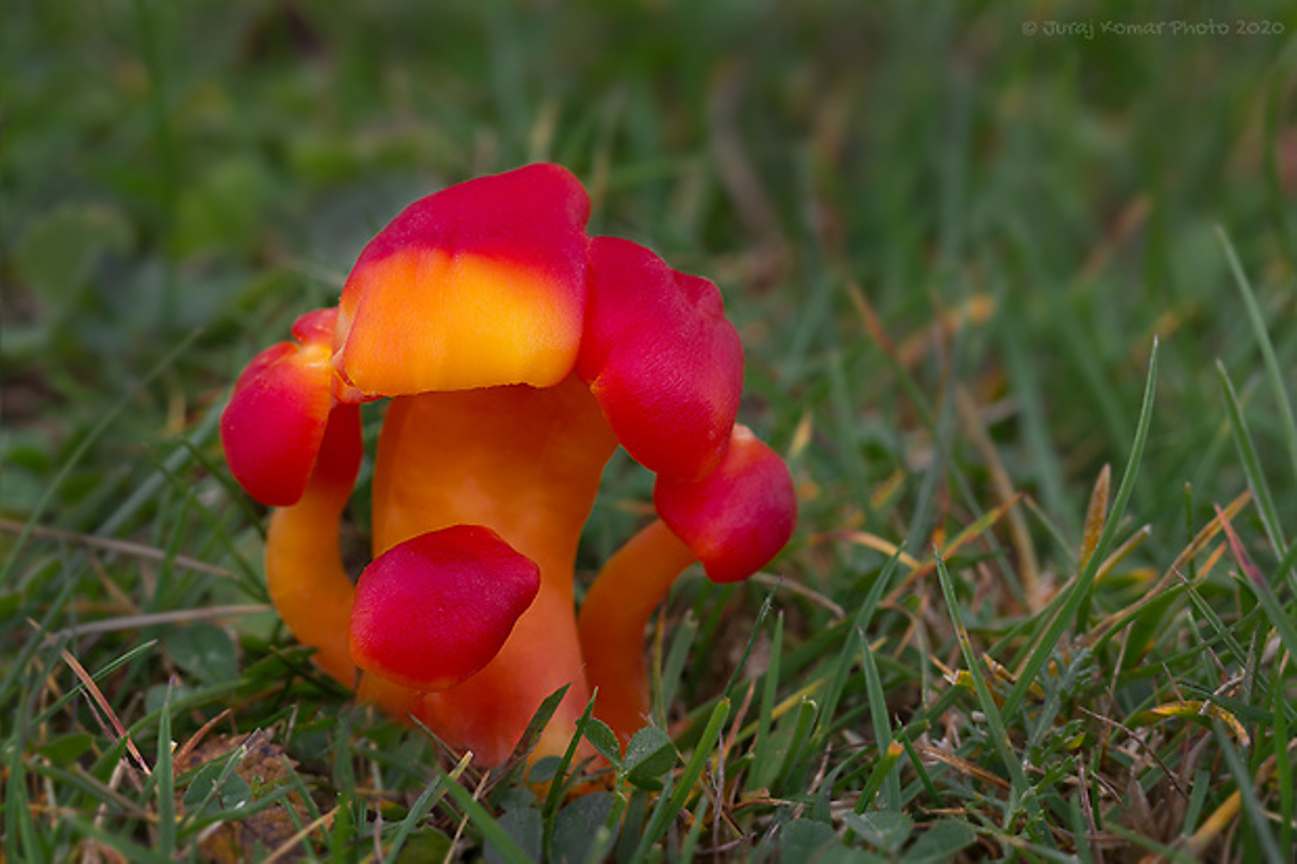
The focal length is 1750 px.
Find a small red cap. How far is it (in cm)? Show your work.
Location: (440, 605)
Opposite edges: (352, 657), (524, 555)
Size in the image = √((524 − 352)² + (657 − 555)²) = 200 px
Physical size ≈ 1.7 cm
Distance = focal length × physical size / size in the image = 1750 × 1.7 / 200 = 14.9 cm
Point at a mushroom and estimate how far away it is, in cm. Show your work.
Location: (503, 459)
Opposite edges: (431, 726), (574, 178)
Size in the image = √((574 − 431)² + (726 − 178)²) = 566 px
Physical size ≈ 5.0 cm
Distance = focal length × physical size / size in the image = 1750 × 5.0 / 566 = 15.5 cm
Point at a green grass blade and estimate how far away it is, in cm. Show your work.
Location: (1095, 559)
Opposite edges: (1011, 714), (1153, 342)
Size in the image = √((1153 − 1011)² + (714 − 342)²) = 398 px
Physical size ≈ 3.6 cm
Distance = focal length × physical size / size in the image = 1750 × 3.6 / 398 = 15.8 cm
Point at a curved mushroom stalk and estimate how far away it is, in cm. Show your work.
Location: (530, 513)
Opposite edges: (488, 388), (509, 752)
Size in the image = √((509 − 488)² + (752 − 388)²) = 365 px
Physical size ≈ 3.4 cm
Distance = focal length × physical size / size in the image = 1750 × 3.4 / 365 = 16.3 cm
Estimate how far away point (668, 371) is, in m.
0.149
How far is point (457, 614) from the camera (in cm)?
14.8
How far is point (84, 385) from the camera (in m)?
0.246
